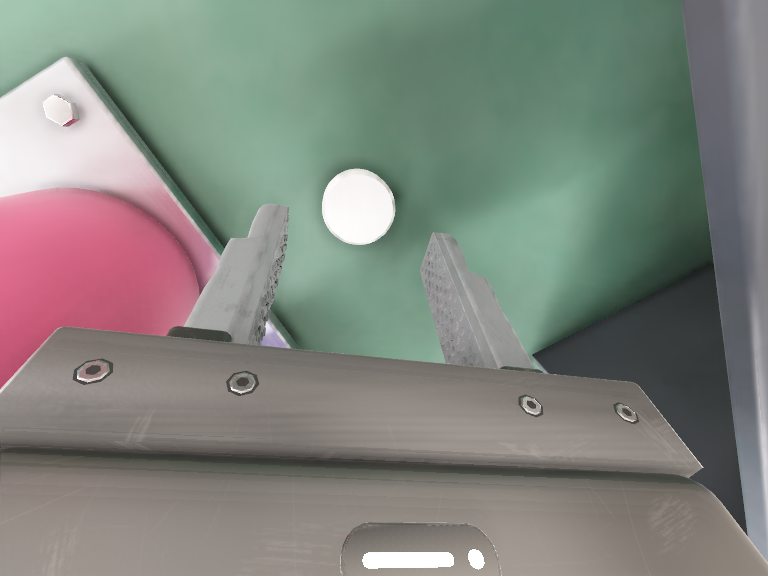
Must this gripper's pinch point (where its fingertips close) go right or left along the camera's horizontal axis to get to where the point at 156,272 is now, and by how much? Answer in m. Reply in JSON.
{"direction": "left", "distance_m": 0.083}

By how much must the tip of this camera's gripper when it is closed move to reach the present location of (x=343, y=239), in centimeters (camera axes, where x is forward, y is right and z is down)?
(2.2, -0.9, -0.3)

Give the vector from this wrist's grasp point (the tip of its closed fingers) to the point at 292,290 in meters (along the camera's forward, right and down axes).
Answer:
(0.056, -0.041, 0.021)

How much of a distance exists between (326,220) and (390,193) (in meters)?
0.03

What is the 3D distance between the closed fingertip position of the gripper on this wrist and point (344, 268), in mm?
57

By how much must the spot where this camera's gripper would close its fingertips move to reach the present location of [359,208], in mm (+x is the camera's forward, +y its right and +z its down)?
(17, -1, -17)

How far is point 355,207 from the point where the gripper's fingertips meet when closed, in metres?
0.02

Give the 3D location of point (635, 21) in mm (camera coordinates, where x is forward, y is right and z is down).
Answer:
(176, 121, -128)

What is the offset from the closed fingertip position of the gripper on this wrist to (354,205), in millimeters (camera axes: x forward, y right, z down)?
(16, -3, -18)

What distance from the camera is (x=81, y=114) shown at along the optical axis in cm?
15.3

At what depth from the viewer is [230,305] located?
88 mm

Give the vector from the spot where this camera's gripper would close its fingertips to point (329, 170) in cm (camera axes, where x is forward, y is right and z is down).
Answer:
(3.4, -1.7, -4.0)

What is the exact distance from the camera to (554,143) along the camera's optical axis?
0.19 meters

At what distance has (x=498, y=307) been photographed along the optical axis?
0.12 metres

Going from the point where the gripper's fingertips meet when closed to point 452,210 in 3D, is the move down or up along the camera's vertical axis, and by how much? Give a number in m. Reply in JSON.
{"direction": "up", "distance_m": 0.023}

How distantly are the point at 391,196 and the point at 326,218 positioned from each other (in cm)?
3.2

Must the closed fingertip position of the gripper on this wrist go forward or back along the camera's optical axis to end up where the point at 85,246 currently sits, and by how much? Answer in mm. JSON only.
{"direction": "back", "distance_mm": 26}

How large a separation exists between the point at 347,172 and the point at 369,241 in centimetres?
3.3

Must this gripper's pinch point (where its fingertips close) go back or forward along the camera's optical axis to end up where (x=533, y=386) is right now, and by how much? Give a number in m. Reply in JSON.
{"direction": "back", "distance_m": 0.080}

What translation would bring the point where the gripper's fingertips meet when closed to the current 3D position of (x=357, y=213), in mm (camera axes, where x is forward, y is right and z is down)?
(18, -2, -15)
